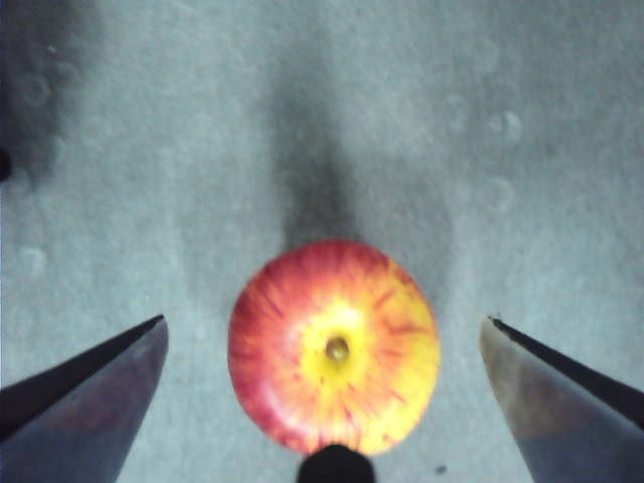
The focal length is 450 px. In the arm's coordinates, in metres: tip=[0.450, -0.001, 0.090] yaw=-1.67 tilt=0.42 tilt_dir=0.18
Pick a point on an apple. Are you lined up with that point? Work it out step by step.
Apple: pixel (333, 347)
Spot straight below the gripper: (333, 322)
Offset right in the picture ≈ 0.000 m
Offset up in the picture ≈ -0.008 m
Picture right, in the arm's axes = (cos(yaw), sin(yaw)) = (cos(-1.67), sin(-1.67)) = (-0.099, -0.995)
Picture up, in the arm's axes = (-sin(yaw), cos(yaw)) = (0.995, -0.099)
Move = offset right · picture right + offset up · picture up = 0.000 · (-0.099, -0.995) + (-0.008) · (0.995, -0.099) = (-0.008, 0.001) m
Goal = tip + move = (0.450, -0.001) + (-0.008, 0.001) = (0.442, 0.000) m
Length of the move = √((-0.008)² + 0.001²) = 0.008 m
Lined up (within 0.02 m)? 0.008 < 0.02, so yes
